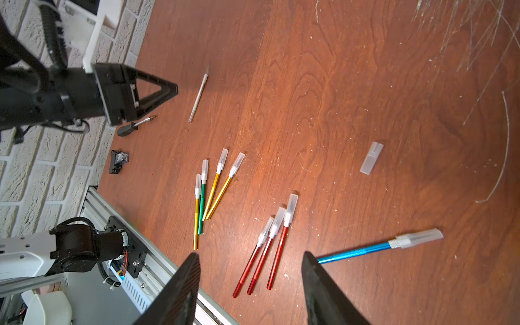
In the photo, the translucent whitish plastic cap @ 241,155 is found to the left of the gripper.
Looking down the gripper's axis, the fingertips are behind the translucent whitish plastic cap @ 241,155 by two hundred forty-four millimetres.
